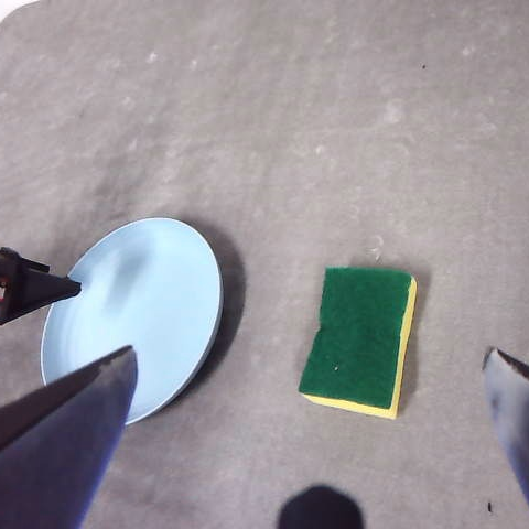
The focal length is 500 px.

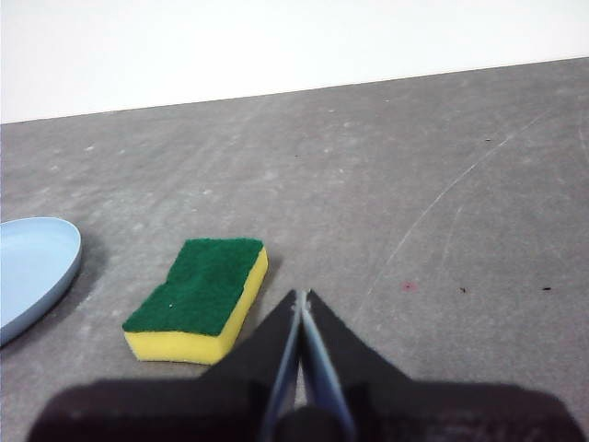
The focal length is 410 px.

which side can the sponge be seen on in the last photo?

left

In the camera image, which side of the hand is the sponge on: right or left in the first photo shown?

right

